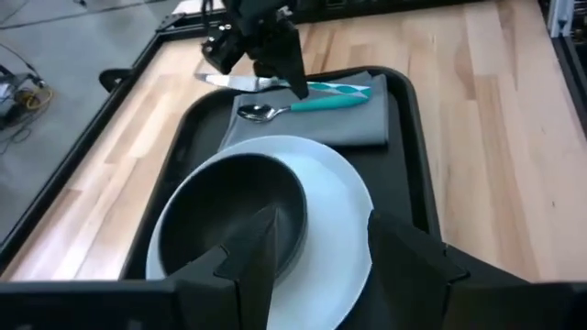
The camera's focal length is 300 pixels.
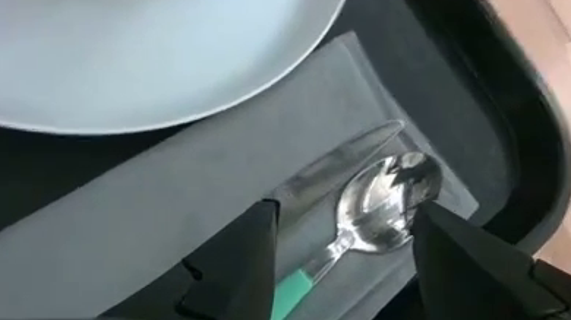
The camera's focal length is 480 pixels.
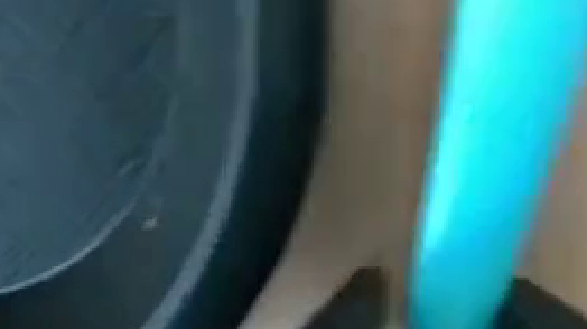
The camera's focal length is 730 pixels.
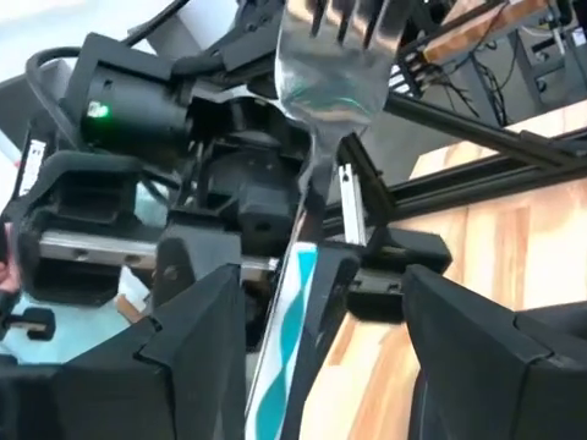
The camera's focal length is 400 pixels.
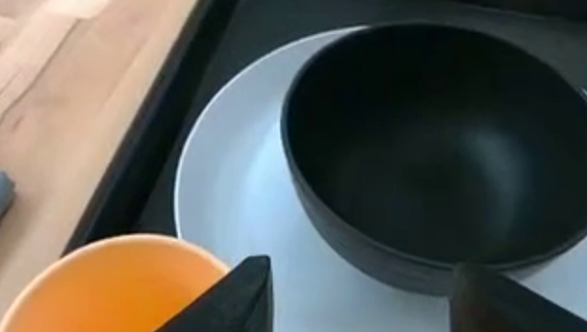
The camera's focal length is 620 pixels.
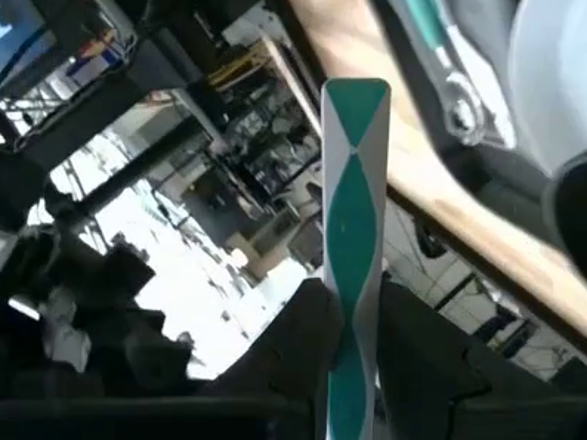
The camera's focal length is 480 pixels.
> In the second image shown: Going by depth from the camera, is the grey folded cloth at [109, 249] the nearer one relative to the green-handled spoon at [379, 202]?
yes
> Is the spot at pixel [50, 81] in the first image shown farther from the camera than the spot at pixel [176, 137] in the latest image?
yes
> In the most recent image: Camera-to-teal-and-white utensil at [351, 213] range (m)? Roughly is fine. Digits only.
0.09
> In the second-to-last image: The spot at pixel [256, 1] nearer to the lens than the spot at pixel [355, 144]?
no
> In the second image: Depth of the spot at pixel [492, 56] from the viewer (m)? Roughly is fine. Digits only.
0.28
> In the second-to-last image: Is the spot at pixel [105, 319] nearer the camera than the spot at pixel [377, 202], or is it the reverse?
spot at pixel [105, 319]
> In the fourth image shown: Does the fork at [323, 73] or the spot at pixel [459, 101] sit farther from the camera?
spot at pixel [459, 101]
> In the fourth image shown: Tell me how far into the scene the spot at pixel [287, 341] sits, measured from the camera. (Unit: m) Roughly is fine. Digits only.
0.10
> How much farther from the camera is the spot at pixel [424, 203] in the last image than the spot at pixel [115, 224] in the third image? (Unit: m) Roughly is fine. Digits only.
0.58
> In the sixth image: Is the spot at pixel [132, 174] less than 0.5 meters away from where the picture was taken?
no
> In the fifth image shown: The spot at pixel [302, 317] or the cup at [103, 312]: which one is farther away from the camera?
spot at pixel [302, 317]
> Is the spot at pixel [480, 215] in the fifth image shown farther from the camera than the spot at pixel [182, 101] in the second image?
yes
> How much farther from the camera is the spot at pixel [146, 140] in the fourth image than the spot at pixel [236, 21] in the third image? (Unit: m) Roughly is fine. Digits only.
0.13
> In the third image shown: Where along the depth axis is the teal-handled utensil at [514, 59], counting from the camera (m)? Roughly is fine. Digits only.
0.08
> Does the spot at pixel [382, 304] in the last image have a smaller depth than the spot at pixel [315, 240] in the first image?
yes
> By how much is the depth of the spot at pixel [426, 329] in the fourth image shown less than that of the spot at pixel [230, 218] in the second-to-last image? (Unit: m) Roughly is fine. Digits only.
0.24
